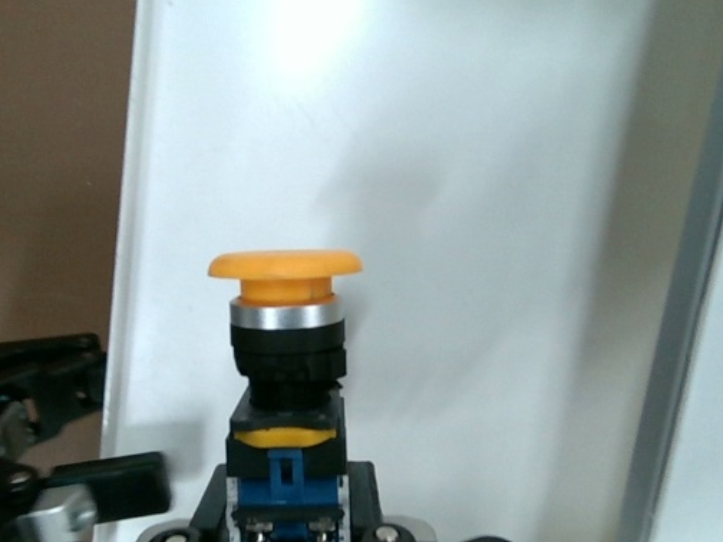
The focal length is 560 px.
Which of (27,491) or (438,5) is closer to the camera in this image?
(27,491)

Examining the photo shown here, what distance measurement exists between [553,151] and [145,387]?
0.167 meters

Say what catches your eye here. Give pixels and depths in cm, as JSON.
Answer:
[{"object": "yellow button", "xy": [287, 360], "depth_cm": 12.6}, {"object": "drawer", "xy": [443, 231], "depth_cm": 19.6}]

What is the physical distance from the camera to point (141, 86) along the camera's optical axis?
0.593ft

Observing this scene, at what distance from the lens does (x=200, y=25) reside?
0.182 metres

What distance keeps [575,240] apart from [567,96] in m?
0.048

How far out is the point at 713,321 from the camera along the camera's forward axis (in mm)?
136

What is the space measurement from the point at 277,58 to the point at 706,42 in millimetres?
139

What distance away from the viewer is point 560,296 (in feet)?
0.662

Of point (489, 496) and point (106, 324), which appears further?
point (106, 324)

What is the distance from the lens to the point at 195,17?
0.182 meters

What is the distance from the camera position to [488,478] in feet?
0.694

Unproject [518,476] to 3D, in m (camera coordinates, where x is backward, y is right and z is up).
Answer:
(-0.212, 0.060, -0.079)

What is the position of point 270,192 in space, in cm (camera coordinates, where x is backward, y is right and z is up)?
(-19.1, -3.2, 2.7)

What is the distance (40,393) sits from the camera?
0.207m

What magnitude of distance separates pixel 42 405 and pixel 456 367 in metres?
0.161

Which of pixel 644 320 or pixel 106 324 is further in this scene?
pixel 106 324

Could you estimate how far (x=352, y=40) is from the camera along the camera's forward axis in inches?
7.26
